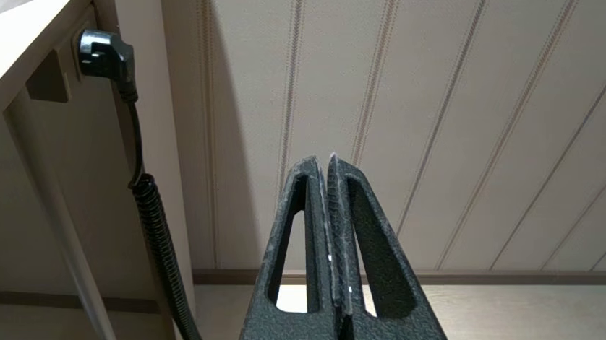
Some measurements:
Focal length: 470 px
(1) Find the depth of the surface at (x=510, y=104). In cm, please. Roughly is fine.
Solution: 73 cm
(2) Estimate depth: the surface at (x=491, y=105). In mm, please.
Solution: 731 mm
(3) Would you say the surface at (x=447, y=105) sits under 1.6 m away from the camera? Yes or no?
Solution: Yes
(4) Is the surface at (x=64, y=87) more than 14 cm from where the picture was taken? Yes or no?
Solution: Yes
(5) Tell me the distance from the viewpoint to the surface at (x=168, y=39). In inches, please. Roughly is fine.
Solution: 25 in
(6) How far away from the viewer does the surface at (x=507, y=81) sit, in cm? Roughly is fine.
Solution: 70 cm
